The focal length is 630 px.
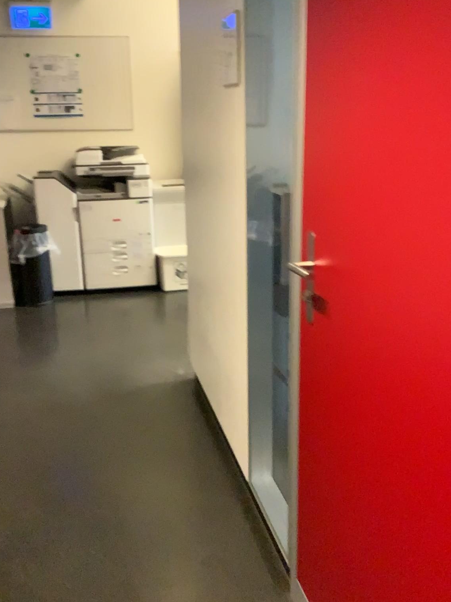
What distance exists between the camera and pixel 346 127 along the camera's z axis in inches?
50.6

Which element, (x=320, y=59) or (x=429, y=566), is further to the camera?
(x=320, y=59)

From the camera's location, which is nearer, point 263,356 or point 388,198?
point 388,198

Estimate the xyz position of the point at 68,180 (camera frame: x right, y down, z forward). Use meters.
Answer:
(-1.24, -0.95, 4.98)

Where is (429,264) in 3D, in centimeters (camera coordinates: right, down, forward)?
(32, -6, 100)

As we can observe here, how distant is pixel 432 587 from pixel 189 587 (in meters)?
1.09

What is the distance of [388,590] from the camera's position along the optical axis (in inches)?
49.5

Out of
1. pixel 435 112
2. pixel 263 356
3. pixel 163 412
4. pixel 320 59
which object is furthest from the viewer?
pixel 163 412

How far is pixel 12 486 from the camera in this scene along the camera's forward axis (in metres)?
2.50

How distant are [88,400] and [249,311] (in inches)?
53.4

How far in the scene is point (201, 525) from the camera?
89.3 inches

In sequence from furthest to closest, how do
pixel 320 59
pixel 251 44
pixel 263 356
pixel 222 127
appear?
pixel 222 127 > pixel 263 356 > pixel 251 44 > pixel 320 59

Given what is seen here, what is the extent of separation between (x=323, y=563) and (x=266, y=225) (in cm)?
105

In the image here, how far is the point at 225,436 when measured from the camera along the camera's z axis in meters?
2.71

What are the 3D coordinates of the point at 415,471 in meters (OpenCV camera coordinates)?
(0.33, 0.30, 1.11)

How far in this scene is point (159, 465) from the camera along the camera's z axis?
8.68ft

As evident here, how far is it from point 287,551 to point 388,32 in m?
1.58

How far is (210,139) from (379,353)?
175 centimetres

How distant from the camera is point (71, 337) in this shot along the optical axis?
418 centimetres

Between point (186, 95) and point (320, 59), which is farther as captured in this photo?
point (186, 95)

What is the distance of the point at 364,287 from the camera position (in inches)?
49.7

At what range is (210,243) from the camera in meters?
2.83

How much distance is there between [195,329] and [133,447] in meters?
0.77
